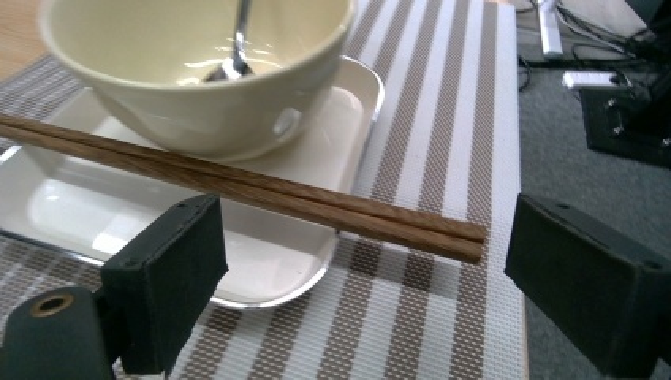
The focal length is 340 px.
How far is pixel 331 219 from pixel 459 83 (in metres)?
0.14

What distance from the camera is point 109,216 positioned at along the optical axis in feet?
0.50

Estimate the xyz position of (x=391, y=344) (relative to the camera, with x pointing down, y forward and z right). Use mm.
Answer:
(56, 125, 21)

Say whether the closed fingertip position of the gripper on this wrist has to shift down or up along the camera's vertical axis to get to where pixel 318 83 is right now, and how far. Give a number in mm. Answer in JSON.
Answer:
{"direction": "up", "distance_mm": 50}

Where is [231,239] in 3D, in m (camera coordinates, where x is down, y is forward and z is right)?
(0.021, 0.148, -0.044)

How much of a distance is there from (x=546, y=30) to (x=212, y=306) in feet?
5.88

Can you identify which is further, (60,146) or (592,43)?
(592,43)

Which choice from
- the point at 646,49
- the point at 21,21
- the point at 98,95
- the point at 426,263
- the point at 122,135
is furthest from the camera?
the point at 646,49

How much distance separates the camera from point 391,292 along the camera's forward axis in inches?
5.39

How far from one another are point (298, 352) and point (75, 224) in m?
0.11

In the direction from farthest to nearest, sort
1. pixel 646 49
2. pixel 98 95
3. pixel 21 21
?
pixel 646 49 → pixel 21 21 → pixel 98 95

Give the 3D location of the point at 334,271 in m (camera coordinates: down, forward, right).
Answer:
(0.033, 0.142, 0.000)

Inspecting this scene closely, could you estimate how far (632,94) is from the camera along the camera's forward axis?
1253 millimetres

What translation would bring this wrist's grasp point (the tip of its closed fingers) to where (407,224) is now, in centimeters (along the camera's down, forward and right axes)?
(0.4, 1.5, 1.8)

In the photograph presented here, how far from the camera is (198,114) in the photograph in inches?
4.62

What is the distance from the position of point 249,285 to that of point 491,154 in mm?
138

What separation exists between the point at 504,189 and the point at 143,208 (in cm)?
17.1

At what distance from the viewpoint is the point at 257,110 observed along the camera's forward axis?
4.80 inches

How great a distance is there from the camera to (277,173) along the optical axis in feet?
0.55

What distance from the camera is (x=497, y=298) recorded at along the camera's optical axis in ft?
0.45

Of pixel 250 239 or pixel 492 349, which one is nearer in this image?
pixel 492 349

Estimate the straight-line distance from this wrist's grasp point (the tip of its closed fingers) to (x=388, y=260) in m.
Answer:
0.04

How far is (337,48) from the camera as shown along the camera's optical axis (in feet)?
0.42

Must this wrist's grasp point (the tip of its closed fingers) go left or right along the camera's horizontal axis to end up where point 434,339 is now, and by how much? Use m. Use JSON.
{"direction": "right", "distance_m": 0.028}

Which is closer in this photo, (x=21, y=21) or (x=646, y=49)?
(x=21, y=21)

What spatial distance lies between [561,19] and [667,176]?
885 millimetres

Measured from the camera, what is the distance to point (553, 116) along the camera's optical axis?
3.883 feet
